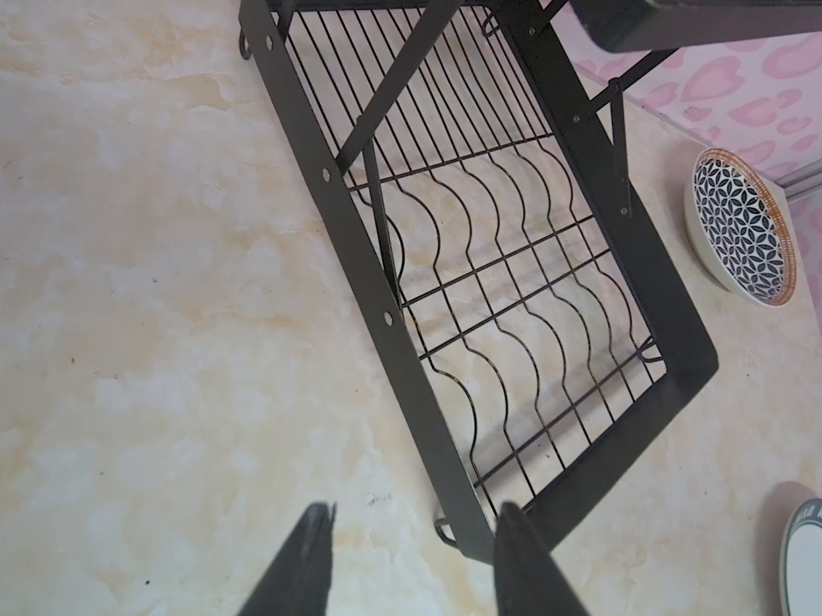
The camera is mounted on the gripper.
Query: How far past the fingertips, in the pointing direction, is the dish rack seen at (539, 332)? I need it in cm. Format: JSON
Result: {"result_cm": 26.7}
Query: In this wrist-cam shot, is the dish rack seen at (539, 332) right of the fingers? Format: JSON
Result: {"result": true}
